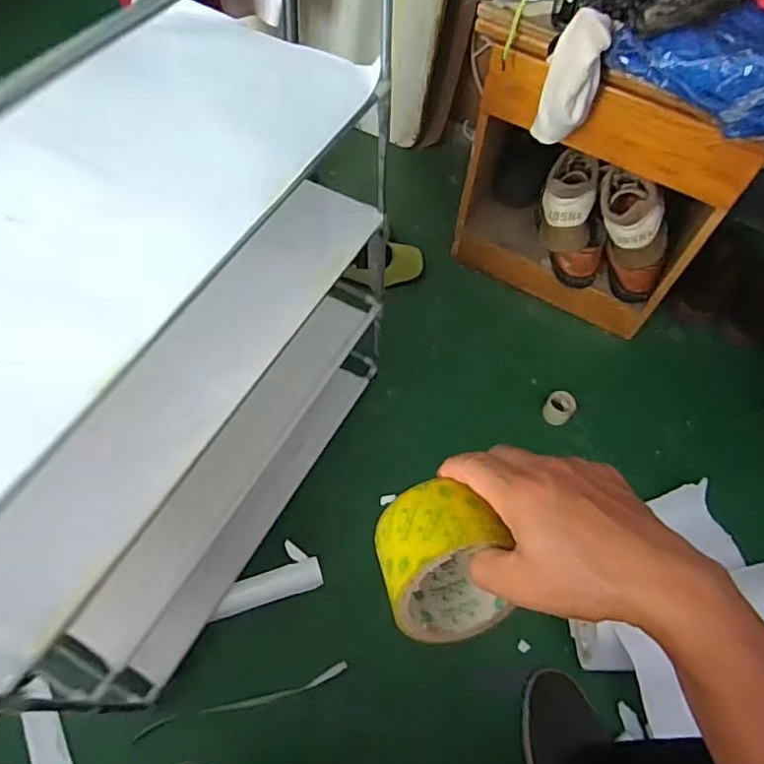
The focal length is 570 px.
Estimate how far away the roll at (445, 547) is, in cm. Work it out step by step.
Opposite edges: (440, 477), (440, 645)
Physical span ≈ 11.4 cm
Span in the image = 645 - 477 = 168 px
Depth = focal length * physical span / span in the image = 570 * 11.4 / 168 = 38.7 cm
